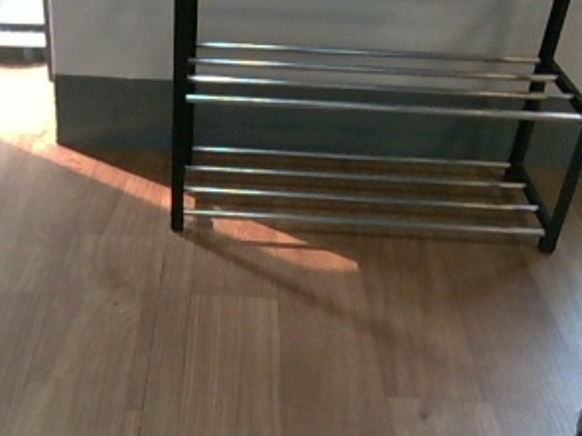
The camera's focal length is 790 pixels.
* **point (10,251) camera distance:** 95.7cm
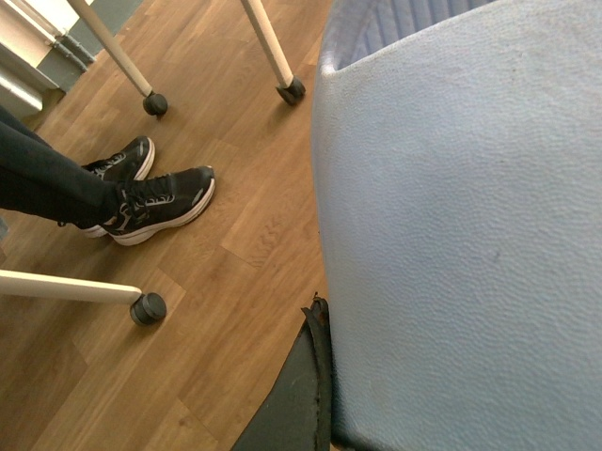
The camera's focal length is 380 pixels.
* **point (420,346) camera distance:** 6.2cm
